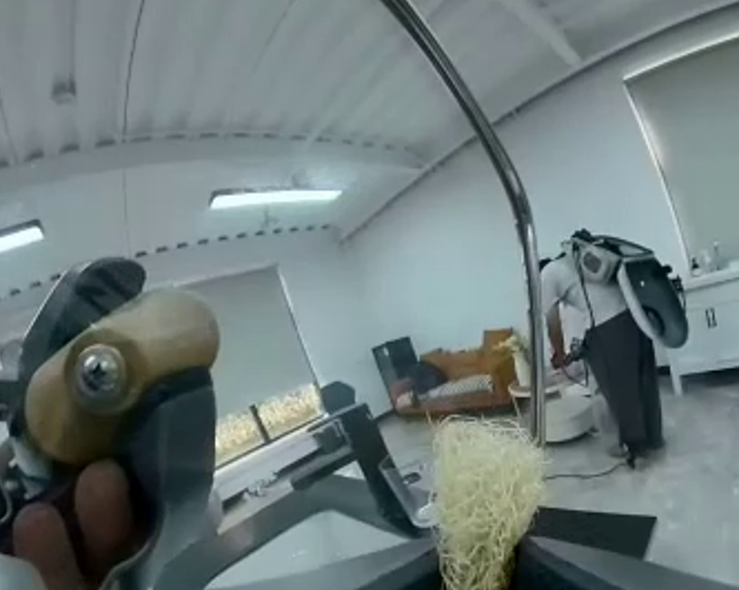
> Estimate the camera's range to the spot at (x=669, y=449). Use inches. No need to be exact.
Roughly 43 in.
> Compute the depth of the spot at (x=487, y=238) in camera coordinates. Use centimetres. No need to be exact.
Its depth is about 333 cm.
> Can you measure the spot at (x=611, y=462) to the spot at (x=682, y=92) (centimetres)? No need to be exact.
It comes to 286 cm.
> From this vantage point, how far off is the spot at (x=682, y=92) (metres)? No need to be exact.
That's 1.78 m.
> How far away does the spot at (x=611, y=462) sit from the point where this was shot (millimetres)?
I'd say 1266 mm.
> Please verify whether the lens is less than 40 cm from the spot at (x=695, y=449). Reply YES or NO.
NO
